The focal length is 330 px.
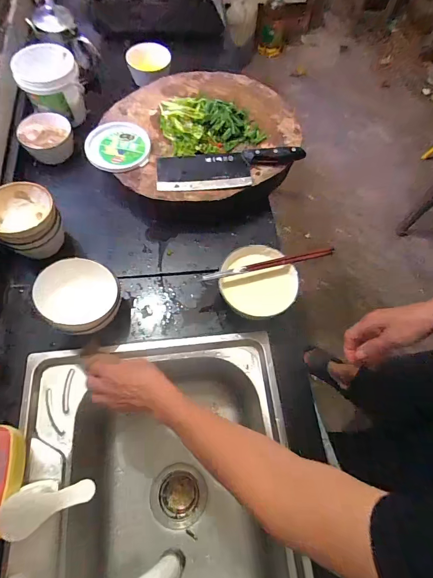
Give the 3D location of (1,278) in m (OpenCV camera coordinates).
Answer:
(-0.391, -0.019, 0.593)

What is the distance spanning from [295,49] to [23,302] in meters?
2.173

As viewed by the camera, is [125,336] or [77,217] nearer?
[125,336]

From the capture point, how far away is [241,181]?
0.637 m

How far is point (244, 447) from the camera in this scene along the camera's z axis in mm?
368

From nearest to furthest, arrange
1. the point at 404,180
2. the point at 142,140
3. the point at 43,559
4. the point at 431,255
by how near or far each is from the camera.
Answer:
the point at 43,559, the point at 142,140, the point at 431,255, the point at 404,180

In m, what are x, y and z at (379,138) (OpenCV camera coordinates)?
(0.844, -0.780, 1.696)

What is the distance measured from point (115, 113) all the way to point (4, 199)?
286 mm

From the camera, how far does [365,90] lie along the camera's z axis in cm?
189.4

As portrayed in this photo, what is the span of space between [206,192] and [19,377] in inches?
18.53

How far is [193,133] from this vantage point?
2.133ft

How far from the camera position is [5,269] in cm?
59.7

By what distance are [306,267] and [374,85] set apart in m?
1.227

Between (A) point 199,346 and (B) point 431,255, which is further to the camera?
(B) point 431,255

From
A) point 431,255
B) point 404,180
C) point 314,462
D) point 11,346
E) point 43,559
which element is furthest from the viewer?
point 404,180

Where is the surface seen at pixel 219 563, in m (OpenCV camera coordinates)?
(0.006, 0.496, 0.591)

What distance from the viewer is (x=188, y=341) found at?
57.7cm

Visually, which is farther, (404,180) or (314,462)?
(404,180)

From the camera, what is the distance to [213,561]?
0.592m

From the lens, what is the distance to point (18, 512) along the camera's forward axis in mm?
387

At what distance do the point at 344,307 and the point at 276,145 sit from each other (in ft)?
3.340

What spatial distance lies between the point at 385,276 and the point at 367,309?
0.582 feet

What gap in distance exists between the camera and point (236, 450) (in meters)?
0.365
